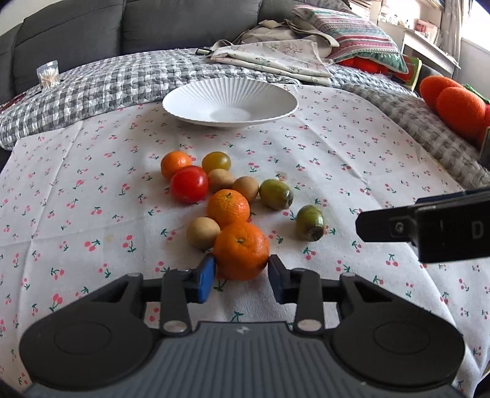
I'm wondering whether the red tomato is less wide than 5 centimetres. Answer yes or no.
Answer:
Yes
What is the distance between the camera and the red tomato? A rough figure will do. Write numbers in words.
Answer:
Twenty-one centimetres
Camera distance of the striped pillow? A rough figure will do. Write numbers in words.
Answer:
Fifty-three centimetres
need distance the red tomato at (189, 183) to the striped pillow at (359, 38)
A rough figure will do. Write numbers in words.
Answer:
Seventy-six centimetres
